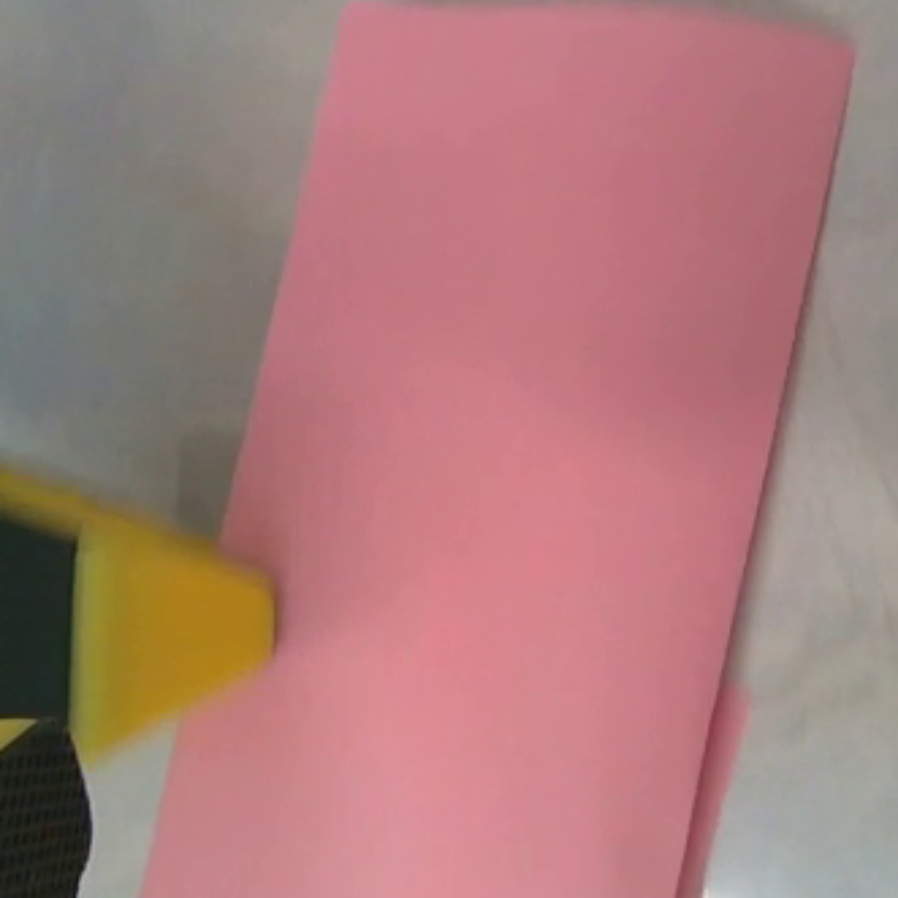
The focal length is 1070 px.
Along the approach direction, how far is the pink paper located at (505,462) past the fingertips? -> approximately 9.2 cm
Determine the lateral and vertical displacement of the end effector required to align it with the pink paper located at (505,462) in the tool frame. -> left 0.8 cm, down 2.4 cm
